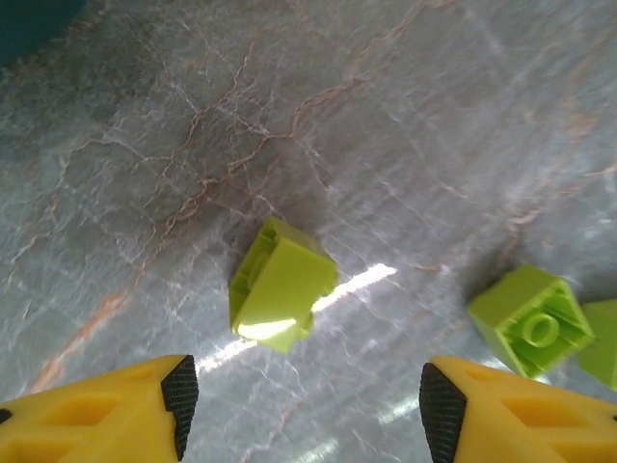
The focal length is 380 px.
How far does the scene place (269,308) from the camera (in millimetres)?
109

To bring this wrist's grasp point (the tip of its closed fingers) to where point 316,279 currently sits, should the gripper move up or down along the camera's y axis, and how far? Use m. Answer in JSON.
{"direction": "up", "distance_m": 0.021}

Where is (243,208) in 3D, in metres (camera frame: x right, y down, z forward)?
(-0.021, -0.008, 0.132)

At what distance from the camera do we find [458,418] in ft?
0.239

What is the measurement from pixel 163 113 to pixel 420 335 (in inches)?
5.14

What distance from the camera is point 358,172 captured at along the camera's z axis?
0.137 meters

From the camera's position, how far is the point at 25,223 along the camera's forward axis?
0.394 feet

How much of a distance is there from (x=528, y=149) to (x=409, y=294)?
0.243 ft

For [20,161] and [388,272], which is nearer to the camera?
[20,161]

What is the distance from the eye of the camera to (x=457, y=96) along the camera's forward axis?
138 mm

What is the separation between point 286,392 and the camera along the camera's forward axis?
15.4 centimetres

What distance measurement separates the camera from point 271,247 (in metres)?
0.112

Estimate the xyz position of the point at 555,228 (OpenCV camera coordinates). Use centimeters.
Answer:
(10.7, -0.2, 16.0)

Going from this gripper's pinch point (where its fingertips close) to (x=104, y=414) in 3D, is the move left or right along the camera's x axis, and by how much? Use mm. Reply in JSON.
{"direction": "left", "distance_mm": 38}

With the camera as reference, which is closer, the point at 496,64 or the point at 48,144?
the point at 48,144

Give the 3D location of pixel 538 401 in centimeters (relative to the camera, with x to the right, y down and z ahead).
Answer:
(4.3, 3.1, 6.9)

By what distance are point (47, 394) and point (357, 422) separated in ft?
0.428

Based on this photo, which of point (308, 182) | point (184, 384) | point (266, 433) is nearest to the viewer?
point (184, 384)

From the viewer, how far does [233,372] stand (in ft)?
0.483

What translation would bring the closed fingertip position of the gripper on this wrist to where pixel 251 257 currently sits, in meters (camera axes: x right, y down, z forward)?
(-0.019, -0.026, 0.037)

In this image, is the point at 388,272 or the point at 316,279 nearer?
the point at 316,279

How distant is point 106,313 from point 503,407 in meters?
0.124

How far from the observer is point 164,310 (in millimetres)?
136

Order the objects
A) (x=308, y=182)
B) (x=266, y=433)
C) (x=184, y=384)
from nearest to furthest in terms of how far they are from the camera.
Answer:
(x=184, y=384) < (x=308, y=182) < (x=266, y=433)

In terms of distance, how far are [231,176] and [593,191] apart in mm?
150

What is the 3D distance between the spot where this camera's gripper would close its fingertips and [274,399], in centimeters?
7.0

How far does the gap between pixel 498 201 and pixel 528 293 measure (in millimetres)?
37
